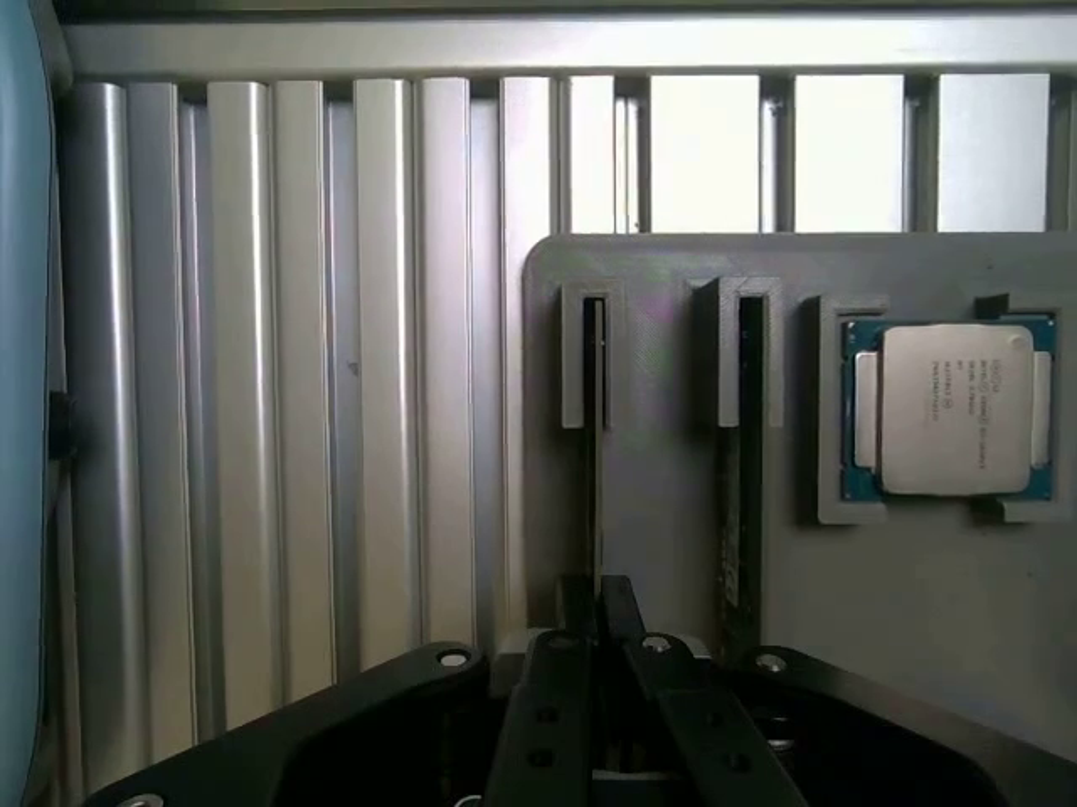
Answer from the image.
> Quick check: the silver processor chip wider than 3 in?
No.
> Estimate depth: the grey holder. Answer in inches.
7.1 in.
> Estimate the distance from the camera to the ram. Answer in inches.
6.5 in.
